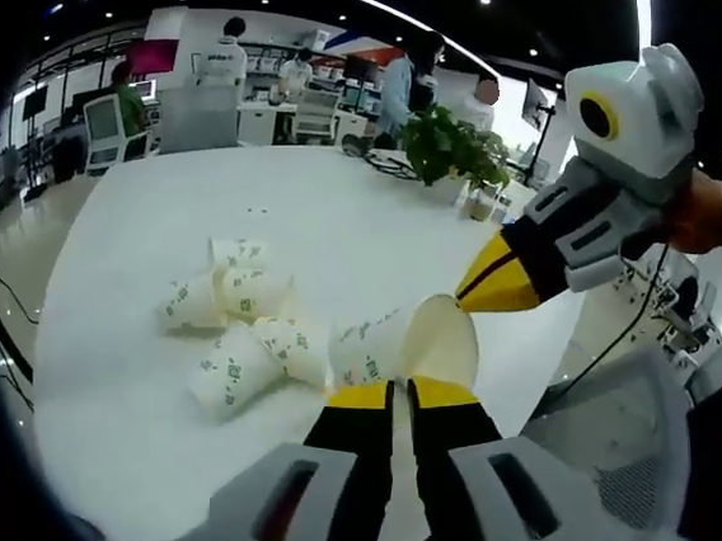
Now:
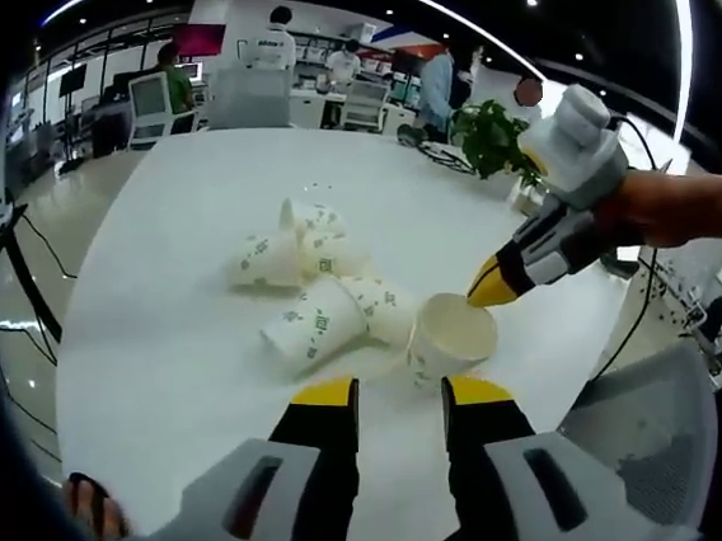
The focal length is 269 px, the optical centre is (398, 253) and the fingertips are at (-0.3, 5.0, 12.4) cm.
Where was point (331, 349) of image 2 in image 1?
[251, 393]
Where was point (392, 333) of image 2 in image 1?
[308, 374]
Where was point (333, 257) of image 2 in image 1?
[252, 296]
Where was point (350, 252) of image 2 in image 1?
[269, 288]
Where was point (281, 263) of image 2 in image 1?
[203, 307]
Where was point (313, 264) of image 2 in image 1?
[234, 305]
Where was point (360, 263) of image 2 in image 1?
[280, 299]
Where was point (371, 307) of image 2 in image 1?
[284, 351]
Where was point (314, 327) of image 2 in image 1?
[228, 376]
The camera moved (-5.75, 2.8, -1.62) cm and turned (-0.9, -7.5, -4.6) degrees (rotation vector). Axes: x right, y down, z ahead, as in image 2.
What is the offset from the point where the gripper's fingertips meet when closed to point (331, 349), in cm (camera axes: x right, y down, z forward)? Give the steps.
Same point in image 1: (251, 393)
Lens distortion: too large to triangulate
Estimated depth ~ 22.5 cm
Right of the camera ~ -6.1 cm
Down from the camera ~ 8.6 cm
Offset = (right, down, depth) - fingertips = (-6.1, 8.6, 22.5) - (-0.3, 5.0, 12.4) = (-5.8, 3.6, 10.1) cm
Between the fingers? no
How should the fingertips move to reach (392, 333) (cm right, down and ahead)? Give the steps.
Same point in image 1: (308, 374)
Lens distortion: too large to triangulate
Estimated depth ~ 25.7 cm
Right of the camera ~ -0.6 cm
Down from the camera ~ 7.9 cm
Offset = (right, down, depth) - fingertips = (-0.6, 7.9, 25.7) - (-0.3, 5.0, 12.4) = (-0.3, 2.9, 13.3) cm
Between the fingers? no
